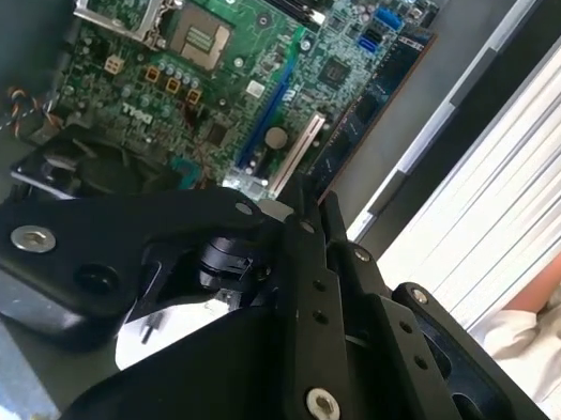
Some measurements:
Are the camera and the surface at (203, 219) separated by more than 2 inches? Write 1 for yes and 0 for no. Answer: 1
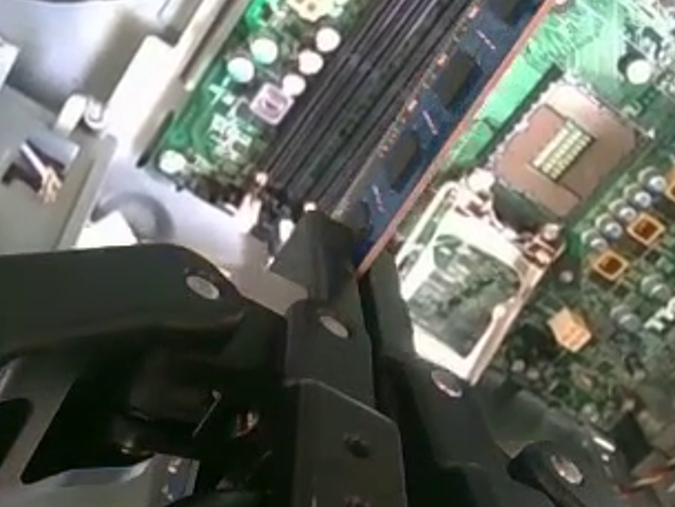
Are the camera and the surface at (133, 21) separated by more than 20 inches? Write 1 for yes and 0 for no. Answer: 0
